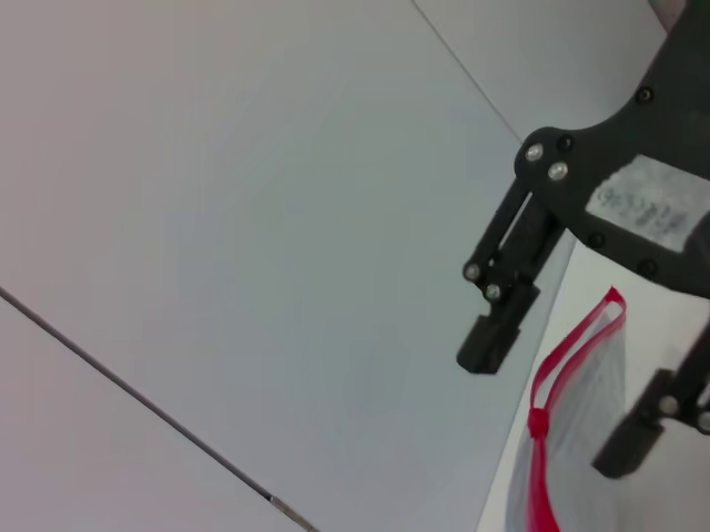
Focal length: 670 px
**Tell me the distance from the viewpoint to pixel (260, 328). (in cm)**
It's 40.6cm away.

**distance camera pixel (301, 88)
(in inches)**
Somewhere near 18.4in.

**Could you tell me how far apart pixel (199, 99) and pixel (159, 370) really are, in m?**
Straight line: 0.165m.

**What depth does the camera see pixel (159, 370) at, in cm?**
Roughly 36.0cm from the viewpoint.

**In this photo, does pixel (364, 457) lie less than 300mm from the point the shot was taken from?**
Nope.

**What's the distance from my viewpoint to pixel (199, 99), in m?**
Depth: 0.410m.

